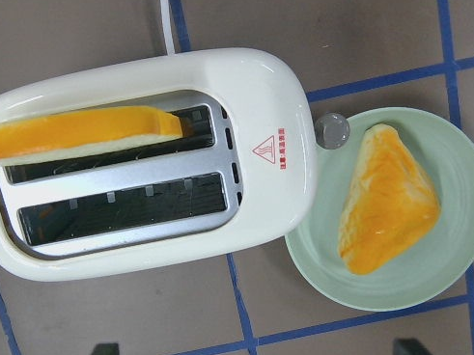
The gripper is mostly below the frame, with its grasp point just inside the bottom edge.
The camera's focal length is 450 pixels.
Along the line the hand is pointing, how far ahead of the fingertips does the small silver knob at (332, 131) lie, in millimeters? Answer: 146 mm
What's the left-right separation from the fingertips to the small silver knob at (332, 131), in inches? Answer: 2.4 in to the right
